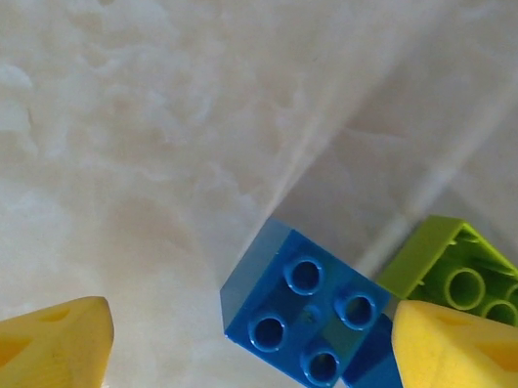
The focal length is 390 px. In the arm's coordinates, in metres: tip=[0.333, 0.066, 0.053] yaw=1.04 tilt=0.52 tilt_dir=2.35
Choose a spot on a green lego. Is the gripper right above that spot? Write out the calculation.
Green lego: pixel (465, 279)
Spot straight below the gripper: (250, 314)
Error right in the picture ≈ 0.072 m
Error up in the picture ≈ 0.004 m
Picture right, in the arm's axes = (cos(yaw), sin(yaw)) = (cos(1.04), sin(1.04)) = (0.506, 0.862)
Picture up, in the arm's axes = (-sin(yaw), cos(yaw)) = (-0.862, 0.506)
Move = error right × picture right + error up × picture up = 0.072 × (0.506, 0.862) + 0.004 × (-0.862, 0.506) = (0.033, 0.064) m
Target = tip + move = (0.333, 0.066) + (0.033, 0.064) = (0.366, 0.130) m
Length of the move = √(0.033² + 0.064²) = 0.072 m
Lined up (within 0.02 m)? 0.072 ≥ 0.02, so no
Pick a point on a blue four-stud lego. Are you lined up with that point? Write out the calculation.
Blue four-stud lego: pixel (311, 316)
Spot straight below the gripper: (250, 314)
Error right in the picture ≈ 0.015 m
Error up in the picture ≈ 0.000 m
Picture right, in the arm's axes = (cos(yaw), sin(yaw)) = (cos(1.04), sin(1.04)) = (0.506, 0.862)
Picture up, in the arm's axes = (-sin(yaw), cos(yaw)) = (-0.862, 0.506)
Move = error right × picture right + error up × picture up = 0.015 × (0.506, 0.862) + 0.000 × (-0.862, 0.506) = (0.008, 0.013) m
Target = tip + move = (0.333, 0.066) + (0.008, 0.013) = (0.341, 0.079) m
Length of the move = √(0.008² + 0.013²) = 0.015 m
Lined up (within 0.02 m)? 0.015 < 0.02, so yes
